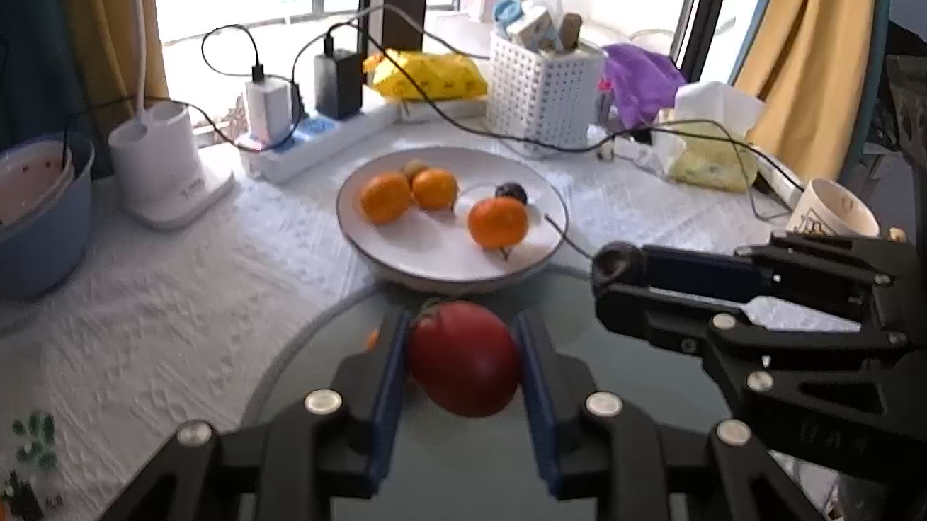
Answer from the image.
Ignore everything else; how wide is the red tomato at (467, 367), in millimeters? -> 33 millimeters.
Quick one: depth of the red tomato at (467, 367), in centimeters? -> 10.0 centimeters.
